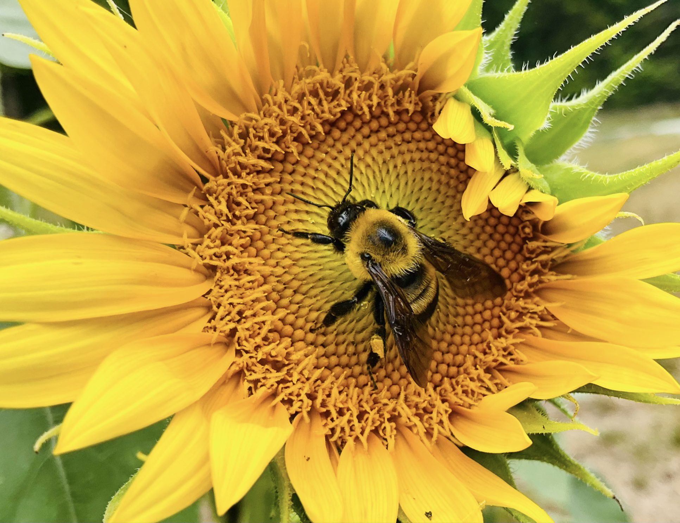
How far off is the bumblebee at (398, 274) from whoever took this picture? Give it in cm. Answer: about 11.2 centimeters
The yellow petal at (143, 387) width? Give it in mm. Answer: about 8 millimeters
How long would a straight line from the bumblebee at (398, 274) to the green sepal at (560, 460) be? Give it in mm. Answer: about 28 millimeters
